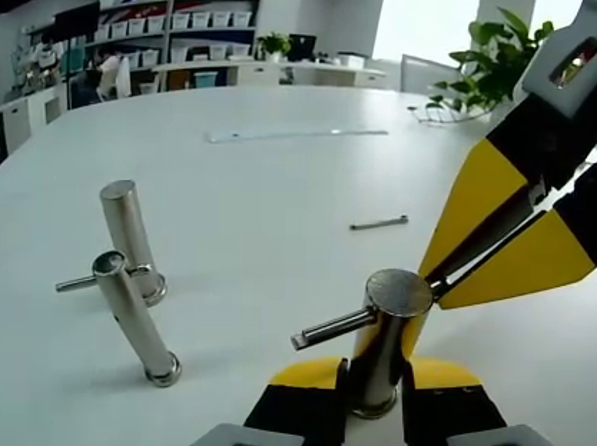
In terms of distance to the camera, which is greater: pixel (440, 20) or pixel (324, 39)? pixel (324, 39)
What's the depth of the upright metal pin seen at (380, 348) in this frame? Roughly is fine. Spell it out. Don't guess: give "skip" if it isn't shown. eight centimetres
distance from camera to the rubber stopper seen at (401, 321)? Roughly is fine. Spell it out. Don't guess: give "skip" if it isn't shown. skip
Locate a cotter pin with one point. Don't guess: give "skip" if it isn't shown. (327, 330)
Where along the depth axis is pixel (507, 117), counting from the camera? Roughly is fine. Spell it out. seven centimetres
